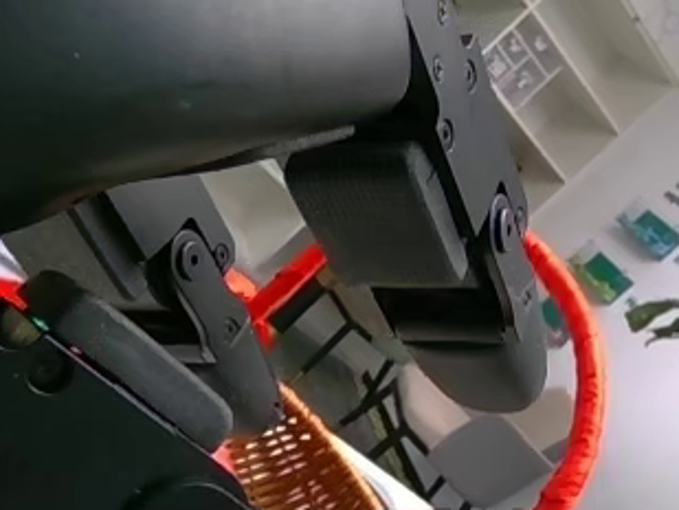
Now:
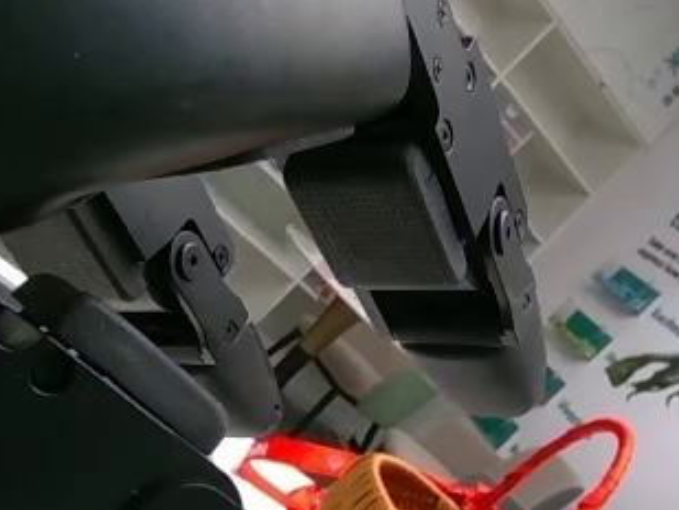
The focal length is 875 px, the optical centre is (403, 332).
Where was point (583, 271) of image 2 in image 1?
[606, 214]
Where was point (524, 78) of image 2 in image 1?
[555, 9]
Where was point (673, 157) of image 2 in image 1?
out of view
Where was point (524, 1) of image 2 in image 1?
out of view
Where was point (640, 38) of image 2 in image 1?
out of view
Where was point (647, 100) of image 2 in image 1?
out of view
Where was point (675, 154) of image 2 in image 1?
out of view
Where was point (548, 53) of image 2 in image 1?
out of view
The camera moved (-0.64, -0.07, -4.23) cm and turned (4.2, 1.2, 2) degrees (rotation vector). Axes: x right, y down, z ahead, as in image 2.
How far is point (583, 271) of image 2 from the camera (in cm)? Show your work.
In image 1: (606, 214)
Lens distortion: small
Without the rotation = (606, 214) rotated by (-4.2, -1.2, -2) degrees = (582, 273)
Shift in y = 273 - 271 = 2 px, too small to triangulate
Depth: about 398.3 cm
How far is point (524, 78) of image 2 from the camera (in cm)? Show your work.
In image 1: (555, 9)
Lens distortion: small
Without the rotation = (555, 9) rotated by (-4.2, -1.2, -2) degrees = (523, 76)
Shift in y = 76 - 78 = -2 px, too small to triangulate
Depth: about 405.2 cm
